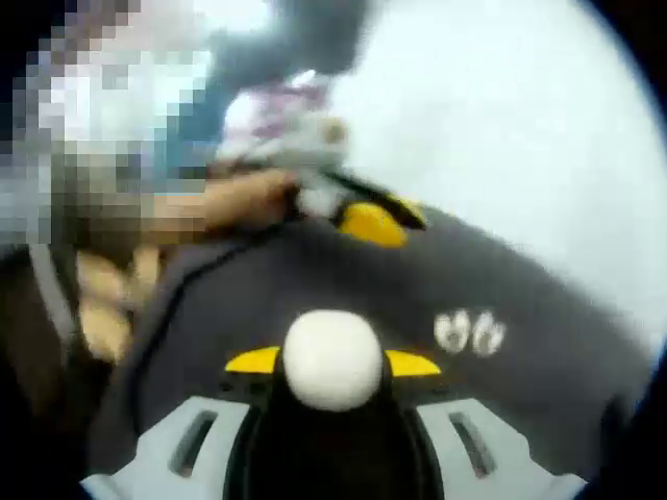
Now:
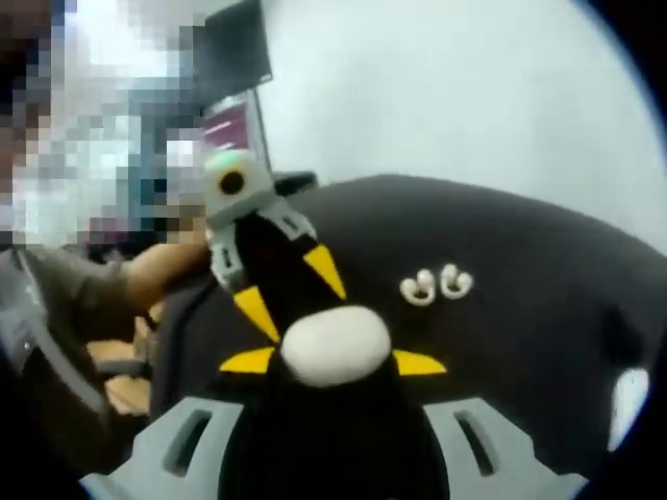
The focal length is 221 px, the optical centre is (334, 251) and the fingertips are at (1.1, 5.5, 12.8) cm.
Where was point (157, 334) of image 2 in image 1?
[162, 284]
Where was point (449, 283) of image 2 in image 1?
[481, 338]
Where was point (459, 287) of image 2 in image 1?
[488, 344]
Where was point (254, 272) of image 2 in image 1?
[292, 250]
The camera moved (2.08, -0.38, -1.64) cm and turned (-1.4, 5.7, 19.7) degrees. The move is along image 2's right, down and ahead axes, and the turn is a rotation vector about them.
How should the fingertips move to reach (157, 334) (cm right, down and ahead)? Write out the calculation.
Same point in image 1: (162, 284)
Lens distortion: too large to triangulate
Depth by eye ≈ 16.4 cm
Right of the camera ≈ -18.6 cm
Down from the camera ≈ 8.8 cm
Offset = (right, down, depth) - fingertips = (-18.6, 8.8, 16.4) - (1.1, 5.5, 12.8) = (-19.7, 3.3, 3.6) cm
Would the fingertips close on that exact spot? no
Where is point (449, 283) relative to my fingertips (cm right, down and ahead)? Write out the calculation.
Same point in image 1: (481, 338)
Lens distortion: too large to triangulate
Depth by eye ≈ 16.0 cm
Right of the camera ≈ 9.3 cm
Down from the camera ≈ 2.7 cm
Offset = (right, down, depth) - fingertips = (9.3, 2.7, 16.0) - (1.1, 5.5, 12.8) = (8.2, -2.8, 3.2) cm
Would the fingertips close on that exact spot? no
